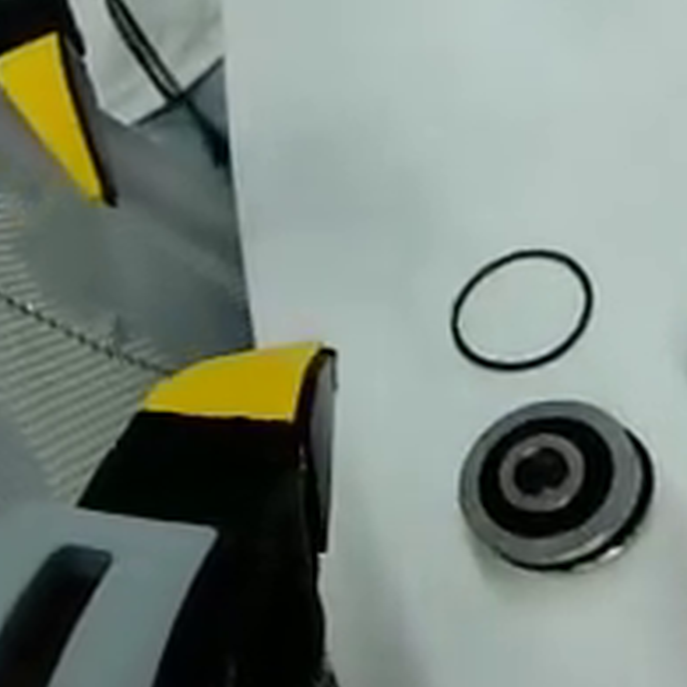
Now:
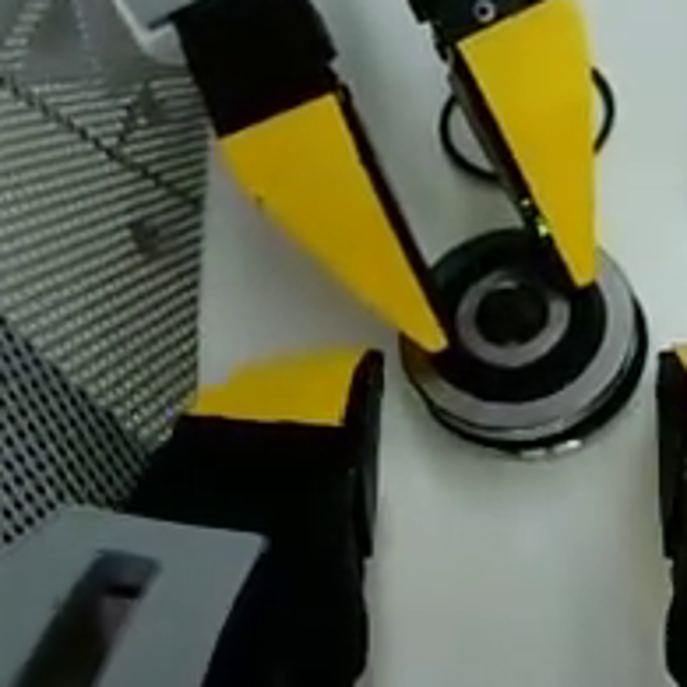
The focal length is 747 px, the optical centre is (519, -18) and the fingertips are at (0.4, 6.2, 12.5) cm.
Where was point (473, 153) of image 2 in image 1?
[490, 350]
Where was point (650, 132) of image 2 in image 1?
[624, 297]
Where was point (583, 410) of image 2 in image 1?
[613, 526]
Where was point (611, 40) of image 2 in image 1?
[583, 219]
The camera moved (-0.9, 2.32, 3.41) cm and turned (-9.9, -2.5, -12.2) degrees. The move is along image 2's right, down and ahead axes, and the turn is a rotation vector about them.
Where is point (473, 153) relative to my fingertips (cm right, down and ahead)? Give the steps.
Match in image 1: (490, 350)
Lens distortion: too large to triangulate
Depth ≈ 17.4 cm
Right of the camera = (x - centre x) · depth / focal length = (473 - 519) · 17.4 / 747 = -1.1 cm
Down from the camera = (y - centre y) · depth / focal length = (153 - (-18)) · 17.4 / 747 = 4.0 cm
Offset = (right, down, depth) - fingertips = (-1.1, 4.0, 17.4) - (0.4, 6.2, 12.5) = (-1.5, -2.2, 4.9) cm
Would closing now pinch that exact spot? no
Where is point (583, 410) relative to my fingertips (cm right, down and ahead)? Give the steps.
Match in image 1: (613, 526)
Lens distortion: too large to triangulate
Depth ≈ 10.6 cm
Right of the camera ≈ 1.0 cm
Down from the camera ≈ 6.9 cm
Offset = (right, down, depth) - fingertips = (1.0, 6.9, 10.6) - (0.4, 6.2, 12.5) = (0.6, 0.7, -1.9) cm
Would closing now pinch that exact spot? yes
